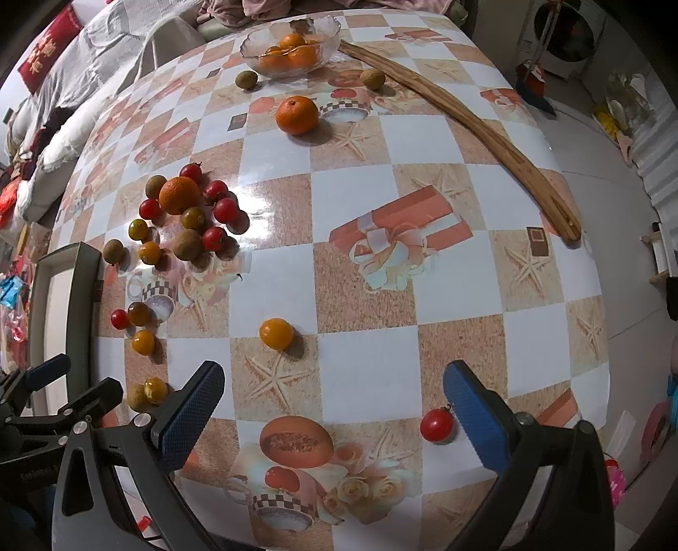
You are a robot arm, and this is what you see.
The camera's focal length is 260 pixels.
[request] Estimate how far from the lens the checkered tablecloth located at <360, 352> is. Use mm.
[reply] 165 millimeters
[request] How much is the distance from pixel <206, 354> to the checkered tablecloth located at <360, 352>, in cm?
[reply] 11.6 centimeters
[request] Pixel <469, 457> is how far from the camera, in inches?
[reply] 5.4 inches
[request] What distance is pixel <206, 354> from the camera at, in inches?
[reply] 7.0 inches
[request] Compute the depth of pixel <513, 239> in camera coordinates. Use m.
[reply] 0.165 meters
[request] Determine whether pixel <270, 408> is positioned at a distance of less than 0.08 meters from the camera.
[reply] No
